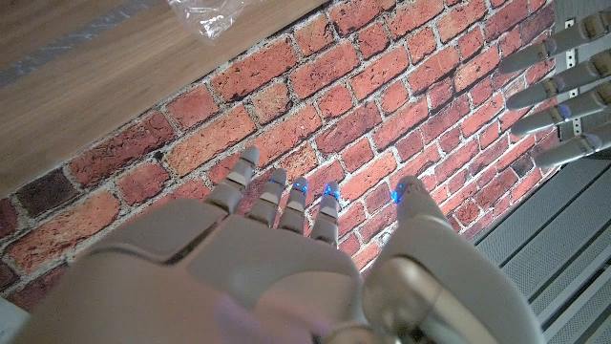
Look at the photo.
**Determine whether the surface at (467, 226) is positioned at a distance of less than 0.33m from the camera. Return JSON.**
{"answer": false}

**What distance is the surface at (322, 40) from the camera at (m)? Return JSON.**
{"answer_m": 0.478}

**What's the range from the camera to the surface at (524, 162) (m)? Return JSON.**
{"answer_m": 0.772}

**Distance of the surface at (362, 169) from the lens (m)? Return JSON.**
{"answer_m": 0.565}

**the depth at the surface at (286, 107) (m)? Return JSON.**
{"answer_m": 0.477}

**Camera-to-surface at (103, 131) range (m)? Return JSON.**
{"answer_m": 0.373}

**Give me the range from the camera to the surface at (402, 81). Use m. Return JSON.**
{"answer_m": 0.555}

